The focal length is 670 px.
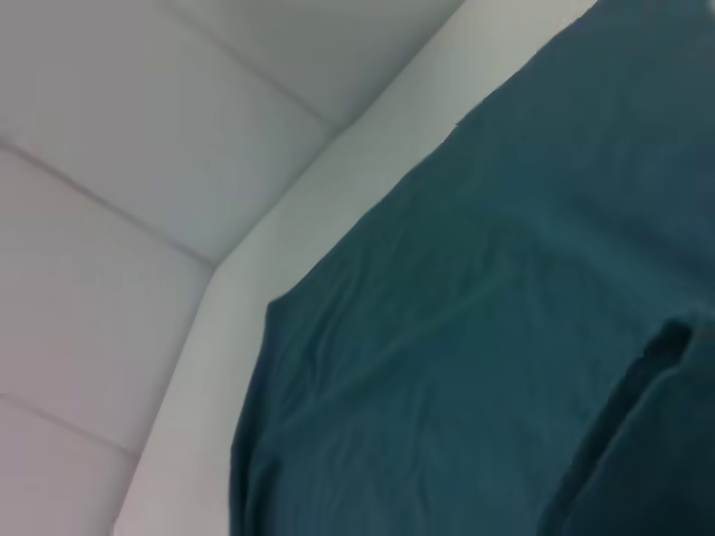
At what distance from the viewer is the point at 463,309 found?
17.36 inches

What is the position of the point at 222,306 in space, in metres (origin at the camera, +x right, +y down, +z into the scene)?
(-0.211, 0.053, 1.012)

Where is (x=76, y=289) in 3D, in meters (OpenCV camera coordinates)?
(-0.429, 0.027, 1.020)

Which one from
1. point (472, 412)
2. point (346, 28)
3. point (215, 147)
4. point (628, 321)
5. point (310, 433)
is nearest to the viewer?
point (628, 321)

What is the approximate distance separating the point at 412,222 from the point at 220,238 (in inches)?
24.97

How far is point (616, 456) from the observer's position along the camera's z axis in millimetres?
279

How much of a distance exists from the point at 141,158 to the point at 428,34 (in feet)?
1.558

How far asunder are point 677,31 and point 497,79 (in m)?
0.208

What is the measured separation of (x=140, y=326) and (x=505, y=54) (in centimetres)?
70.9

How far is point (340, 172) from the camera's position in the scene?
869 millimetres

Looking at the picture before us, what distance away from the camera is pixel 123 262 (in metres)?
1.091

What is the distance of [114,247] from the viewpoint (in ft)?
3.583

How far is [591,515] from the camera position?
0.896ft

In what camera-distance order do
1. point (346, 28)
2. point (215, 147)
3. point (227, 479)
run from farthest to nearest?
point (215, 147), point (346, 28), point (227, 479)

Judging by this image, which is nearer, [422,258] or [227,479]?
[422,258]

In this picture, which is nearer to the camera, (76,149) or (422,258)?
(422,258)

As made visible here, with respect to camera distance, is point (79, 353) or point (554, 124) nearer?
point (554, 124)

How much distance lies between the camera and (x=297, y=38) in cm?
86.8

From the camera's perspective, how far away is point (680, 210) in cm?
32.5

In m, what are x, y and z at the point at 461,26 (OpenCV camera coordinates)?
(0.112, -0.280, 0.778)

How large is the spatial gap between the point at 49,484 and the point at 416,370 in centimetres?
63.2

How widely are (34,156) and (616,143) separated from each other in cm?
92.2

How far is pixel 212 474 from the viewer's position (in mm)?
665
